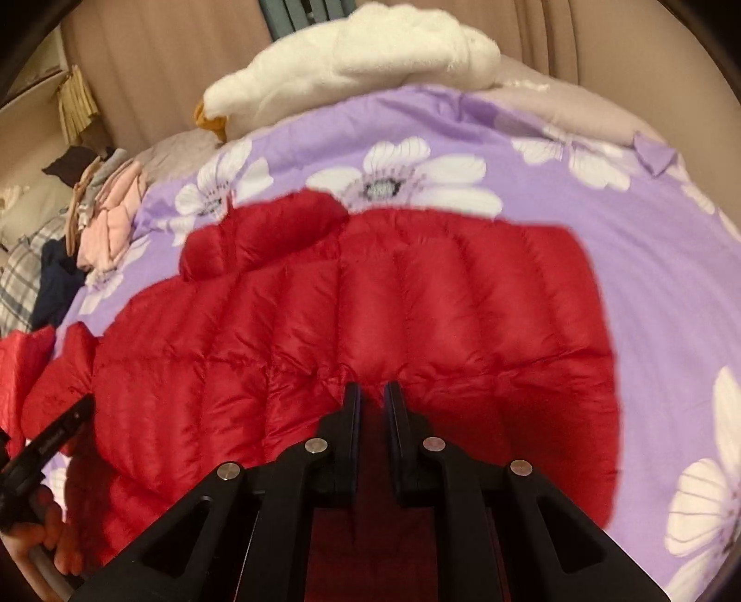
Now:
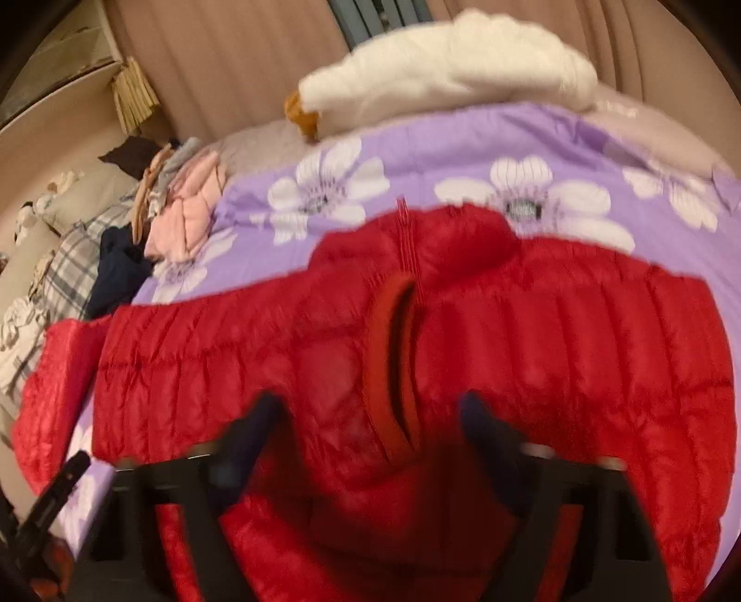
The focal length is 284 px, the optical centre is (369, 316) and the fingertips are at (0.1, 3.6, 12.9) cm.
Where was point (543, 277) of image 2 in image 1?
[351, 248]
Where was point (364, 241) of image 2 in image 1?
[201, 237]
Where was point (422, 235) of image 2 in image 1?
[238, 224]
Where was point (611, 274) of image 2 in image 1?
[434, 236]
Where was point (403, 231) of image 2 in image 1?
[227, 224]
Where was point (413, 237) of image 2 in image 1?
[233, 228]
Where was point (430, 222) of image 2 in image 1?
[243, 212]
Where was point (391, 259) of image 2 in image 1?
[216, 250]
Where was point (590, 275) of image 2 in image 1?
[407, 239]
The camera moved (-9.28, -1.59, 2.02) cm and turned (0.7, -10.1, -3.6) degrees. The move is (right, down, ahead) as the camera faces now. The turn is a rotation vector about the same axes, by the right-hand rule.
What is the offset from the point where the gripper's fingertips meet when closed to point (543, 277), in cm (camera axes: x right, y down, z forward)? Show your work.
Same point in image 1: (351, 248)
Lens distortion: too large to triangulate
Depth: about 16.5 cm
Right of the camera: about 11.8 cm
Down from the camera: about -2.7 cm
Offset = (right, down, depth) - fingertips = (11.8, -2.7, 16.5) - (0.1, 3.6, 12.9) = (11.7, -6.3, 3.6) cm
Between the fingers? no
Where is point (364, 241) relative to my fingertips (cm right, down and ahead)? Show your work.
Same point in image 1: (201, 237)
Lens distortion: too large to triangulate
Depth: about 20.5 cm
Right of the camera: about -0.4 cm
Down from the camera: about -5.6 cm
Offset = (right, down, depth) - fingertips = (-0.4, -5.6, 20.5) - (0.1, 3.6, 12.9) = (-0.5, -9.2, 7.6) cm
Between the fingers? no
